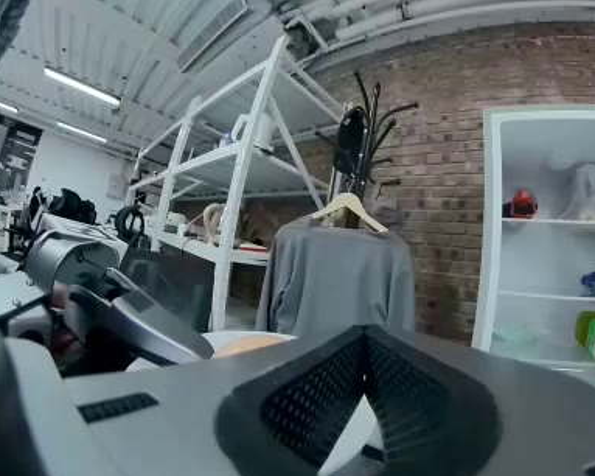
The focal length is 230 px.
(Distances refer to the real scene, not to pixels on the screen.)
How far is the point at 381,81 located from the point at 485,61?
0.668 m

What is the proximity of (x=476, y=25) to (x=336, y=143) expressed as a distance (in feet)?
4.210

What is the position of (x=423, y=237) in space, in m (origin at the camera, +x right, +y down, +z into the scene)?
(0.586, 0.004, 0.994)

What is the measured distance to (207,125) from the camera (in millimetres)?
1736

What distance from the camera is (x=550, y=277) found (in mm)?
504

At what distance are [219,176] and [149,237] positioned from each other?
85.8cm

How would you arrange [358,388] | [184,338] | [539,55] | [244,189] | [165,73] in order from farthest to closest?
[165,73]
[244,189]
[539,55]
[184,338]
[358,388]

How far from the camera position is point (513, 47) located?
660 mm

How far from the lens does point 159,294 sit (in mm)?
1186

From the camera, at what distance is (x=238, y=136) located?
46.92 inches

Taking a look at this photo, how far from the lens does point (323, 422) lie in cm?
8.2

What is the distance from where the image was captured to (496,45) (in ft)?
2.399

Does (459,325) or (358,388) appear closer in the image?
(358,388)

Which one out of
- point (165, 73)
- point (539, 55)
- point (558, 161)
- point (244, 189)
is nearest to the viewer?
point (558, 161)

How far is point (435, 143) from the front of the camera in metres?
0.980

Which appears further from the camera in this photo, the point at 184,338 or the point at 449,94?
the point at 449,94

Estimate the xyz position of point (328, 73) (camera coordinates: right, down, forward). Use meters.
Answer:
(0.185, -1.320, 1.637)

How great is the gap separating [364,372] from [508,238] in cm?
89.2

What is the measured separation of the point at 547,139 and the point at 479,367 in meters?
0.684

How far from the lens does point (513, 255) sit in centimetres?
60.8

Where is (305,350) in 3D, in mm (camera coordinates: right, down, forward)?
(1, 43, 87)

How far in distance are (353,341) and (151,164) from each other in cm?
412.5

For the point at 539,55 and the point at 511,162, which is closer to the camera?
the point at 511,162
